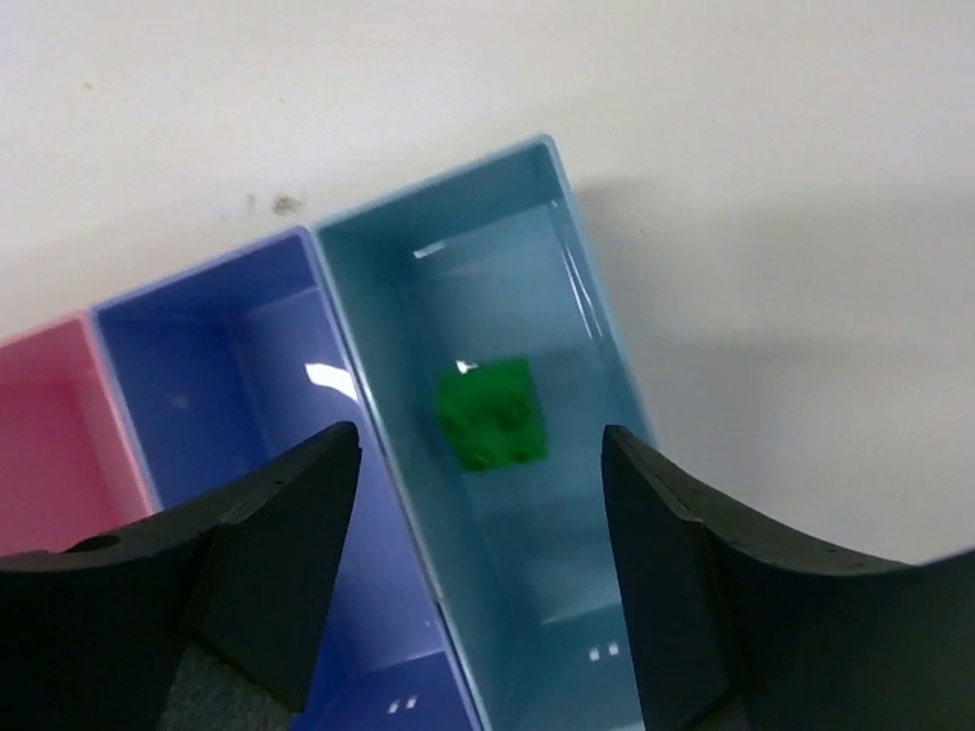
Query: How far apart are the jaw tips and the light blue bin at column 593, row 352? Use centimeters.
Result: 9.5 cm
